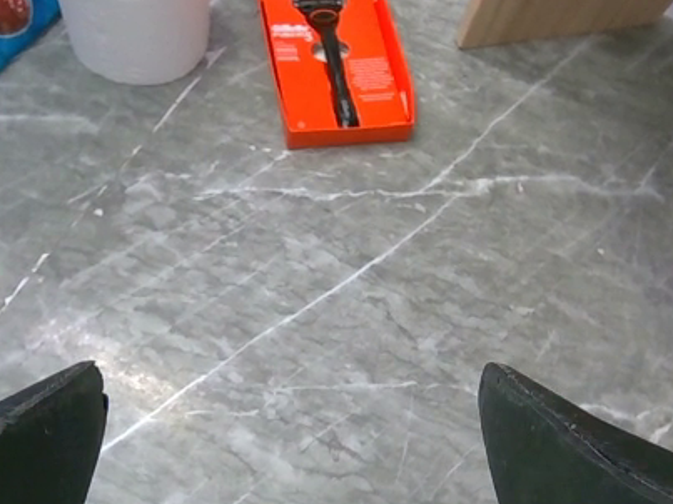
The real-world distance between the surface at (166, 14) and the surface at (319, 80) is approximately 12.5 cm.
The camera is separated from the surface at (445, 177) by 50.9 cm.
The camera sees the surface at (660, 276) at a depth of 50.1 cm.
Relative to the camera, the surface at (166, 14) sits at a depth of 45.0 cm.
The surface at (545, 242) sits 49.7 cm from the camera.
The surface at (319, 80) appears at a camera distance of 51.6 cm.
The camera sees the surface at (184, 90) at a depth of 50.7 cm.
